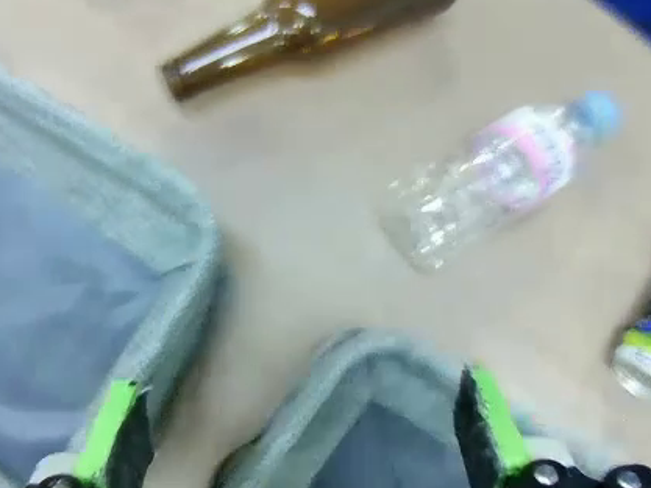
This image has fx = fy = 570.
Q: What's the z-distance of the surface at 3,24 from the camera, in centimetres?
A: approximately 33.5 cm
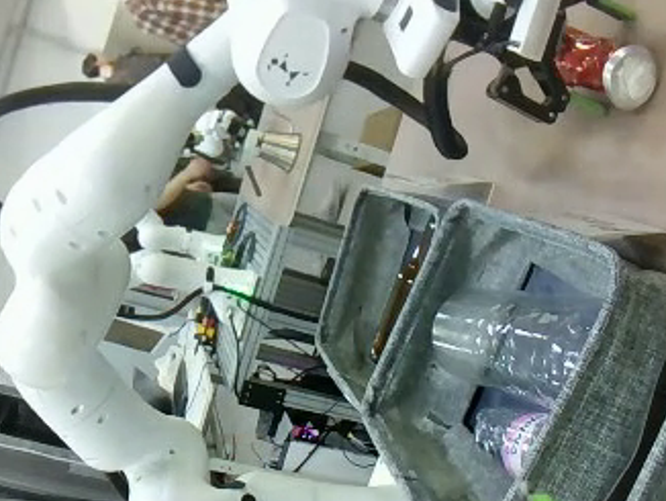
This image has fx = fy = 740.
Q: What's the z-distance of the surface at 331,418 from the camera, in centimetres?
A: approximately 257.7 cm
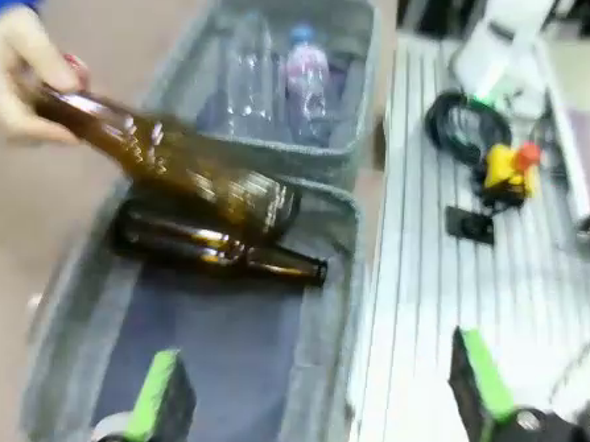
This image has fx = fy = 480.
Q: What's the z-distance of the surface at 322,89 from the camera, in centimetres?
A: approximately 57.5 cm
